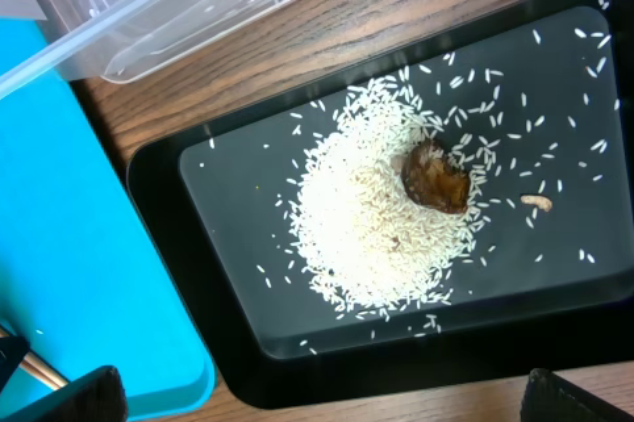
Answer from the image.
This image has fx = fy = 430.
What's the z-distance of the teal tray at [30, 237] from the camera (millimetres)? Just the number. 320
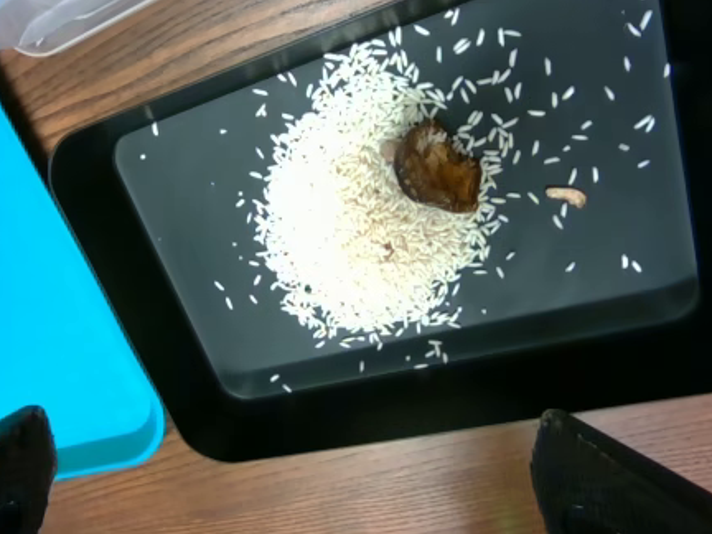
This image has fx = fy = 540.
What's the z-distance of the black tray at [618, 337] from the camera (millimetres)? Just the number. 254
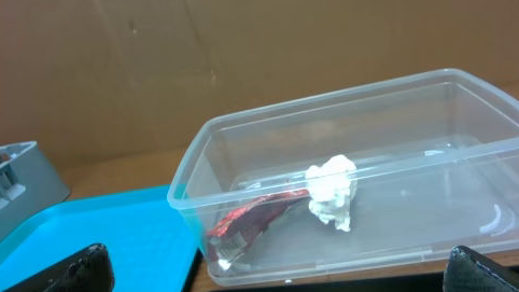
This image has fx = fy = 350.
What's the z-distance of the tissue from the camera (millimetres)? Just the number. 277
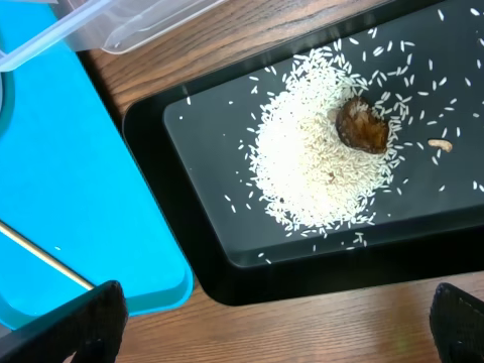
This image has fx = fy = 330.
What's the z-distance of the black tray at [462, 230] from the camera (millimetres)? Just the number. 258
